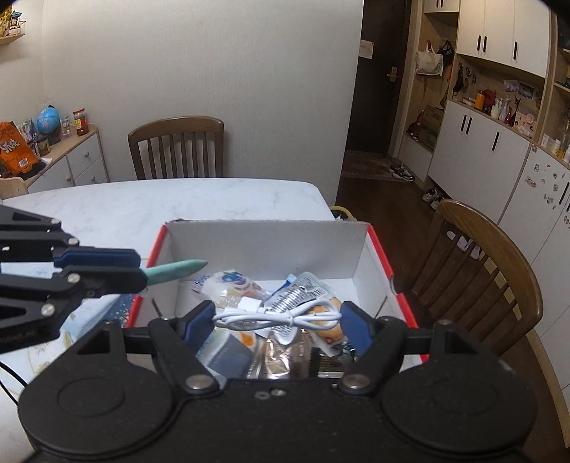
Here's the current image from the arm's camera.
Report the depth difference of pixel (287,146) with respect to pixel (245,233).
~0.90m
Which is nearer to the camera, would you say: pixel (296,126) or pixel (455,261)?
pixel (296,126)
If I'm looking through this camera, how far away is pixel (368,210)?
~2.03m
